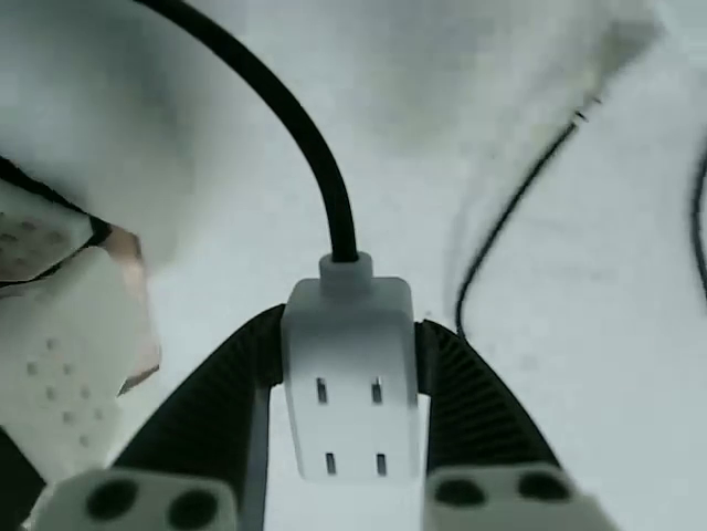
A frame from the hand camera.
1. What's the z-distance of the outlet socket located at x=350, y=387 from the camera?
around 120 mm
2. Need the farther of the spot at pixel x=377, y=240 and the spot at pixel x=366, y=458 from the camera.
the spot at pixel x=377, y=240
3. Depth check: which is nearer the camera, the spot at pixel x=654, y=349 or the spot at pixel x=250, y=190?
the spot at pixel x=250, y=190
